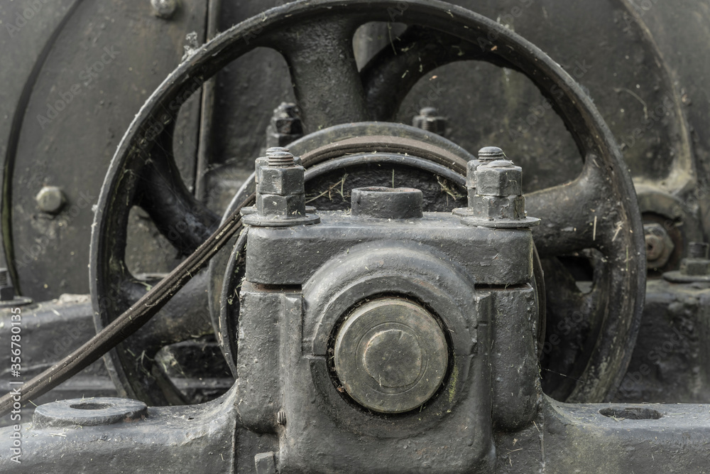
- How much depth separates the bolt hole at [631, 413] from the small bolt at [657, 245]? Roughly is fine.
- 302 millimeters.
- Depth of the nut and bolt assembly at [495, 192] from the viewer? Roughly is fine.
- 646 millimeters.
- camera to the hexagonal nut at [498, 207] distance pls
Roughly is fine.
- 647 millimeters.
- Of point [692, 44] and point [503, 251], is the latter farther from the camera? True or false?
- False.
